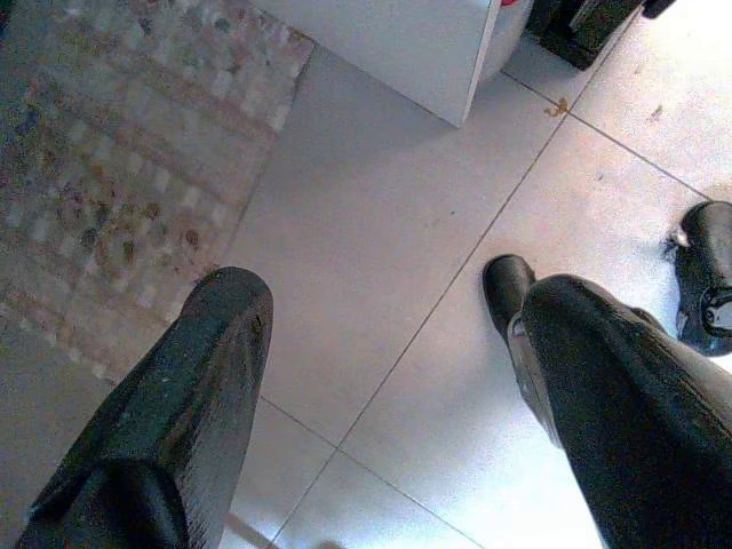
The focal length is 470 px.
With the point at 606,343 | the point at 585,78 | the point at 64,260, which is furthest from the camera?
the point at 64,260

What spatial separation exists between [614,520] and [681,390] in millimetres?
25

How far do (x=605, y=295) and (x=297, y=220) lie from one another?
0.586 m

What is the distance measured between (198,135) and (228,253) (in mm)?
170

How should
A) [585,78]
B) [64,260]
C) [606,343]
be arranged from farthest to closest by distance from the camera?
[64,260] > [585,78] > [606,343]

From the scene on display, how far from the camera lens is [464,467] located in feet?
2.173

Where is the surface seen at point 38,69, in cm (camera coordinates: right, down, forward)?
(-49.0, -29.9, 68.9)

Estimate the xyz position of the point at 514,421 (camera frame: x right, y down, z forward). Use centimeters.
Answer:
(20.0, 20.7, 64.0)

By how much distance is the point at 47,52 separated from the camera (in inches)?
26.86

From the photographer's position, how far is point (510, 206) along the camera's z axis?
60.2 centimetres

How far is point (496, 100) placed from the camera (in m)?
0.584

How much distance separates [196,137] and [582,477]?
678mm

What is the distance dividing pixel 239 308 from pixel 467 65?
0.320 m

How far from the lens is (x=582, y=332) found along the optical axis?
0.079 m

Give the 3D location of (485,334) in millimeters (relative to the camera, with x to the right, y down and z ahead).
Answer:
(157, 86, 630)

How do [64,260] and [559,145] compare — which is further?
[64,260]

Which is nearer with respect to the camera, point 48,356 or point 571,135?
point 571,135

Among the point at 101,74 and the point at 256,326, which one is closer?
the point at 256,326

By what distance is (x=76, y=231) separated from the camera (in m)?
0.712

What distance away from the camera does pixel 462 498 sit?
67.0cm

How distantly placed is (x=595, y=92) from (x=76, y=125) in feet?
2.369

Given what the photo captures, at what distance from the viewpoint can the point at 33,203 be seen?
2.357 ft

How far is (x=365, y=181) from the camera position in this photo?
24.64 inches
